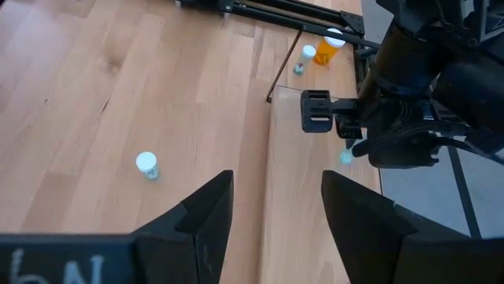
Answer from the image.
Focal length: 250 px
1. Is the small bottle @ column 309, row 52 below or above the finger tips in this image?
above
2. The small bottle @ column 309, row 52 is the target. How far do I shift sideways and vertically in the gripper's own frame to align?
10.2 centimeters right, 3.9 centimeters up
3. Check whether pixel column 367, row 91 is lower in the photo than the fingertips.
no
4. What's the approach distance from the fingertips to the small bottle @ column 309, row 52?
42.9 centimeters
